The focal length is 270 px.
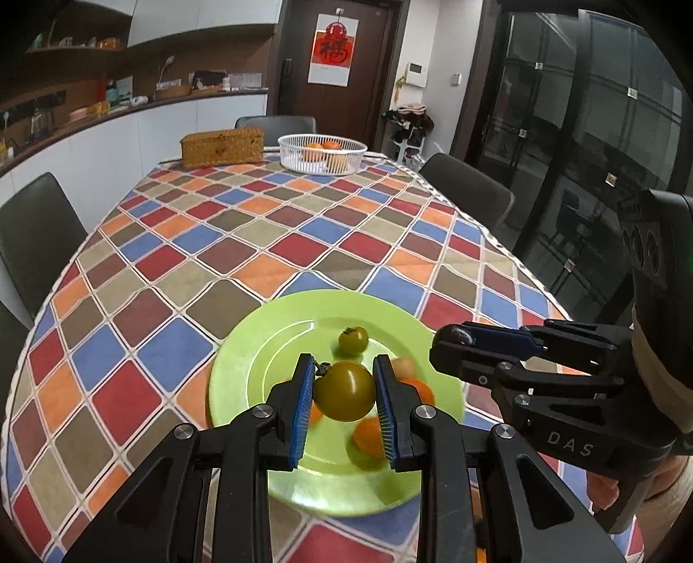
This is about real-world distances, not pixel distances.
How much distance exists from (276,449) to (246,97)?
186.6 centimetres

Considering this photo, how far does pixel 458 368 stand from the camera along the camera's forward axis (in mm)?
131

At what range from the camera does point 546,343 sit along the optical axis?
0.409ft

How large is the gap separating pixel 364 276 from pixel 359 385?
0.257 meters

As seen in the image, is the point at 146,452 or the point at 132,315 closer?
the point at 146,452

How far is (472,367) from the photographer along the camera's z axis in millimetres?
120

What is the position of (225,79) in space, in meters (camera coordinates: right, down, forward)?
(-0.803, -1.470, 1.238)

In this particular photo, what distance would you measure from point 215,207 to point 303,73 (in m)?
1.926

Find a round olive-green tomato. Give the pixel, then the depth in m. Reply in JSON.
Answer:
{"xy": [344, 391], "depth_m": 0.104}

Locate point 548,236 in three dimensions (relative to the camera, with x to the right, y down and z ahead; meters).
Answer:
(1.081, -0.305, 1.081)

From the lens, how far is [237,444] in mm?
63

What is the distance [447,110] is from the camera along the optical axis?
1505mm

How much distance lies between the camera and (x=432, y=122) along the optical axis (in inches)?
66.04

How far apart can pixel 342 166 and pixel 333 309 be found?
0.535 m

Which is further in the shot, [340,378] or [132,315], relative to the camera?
[132,315]

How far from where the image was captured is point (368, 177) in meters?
0.699

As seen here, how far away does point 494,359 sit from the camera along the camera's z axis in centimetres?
11.6

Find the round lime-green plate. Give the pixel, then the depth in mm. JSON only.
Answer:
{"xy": [243, 368], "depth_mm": 211}

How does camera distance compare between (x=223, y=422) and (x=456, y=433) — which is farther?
(x=223, y=422)
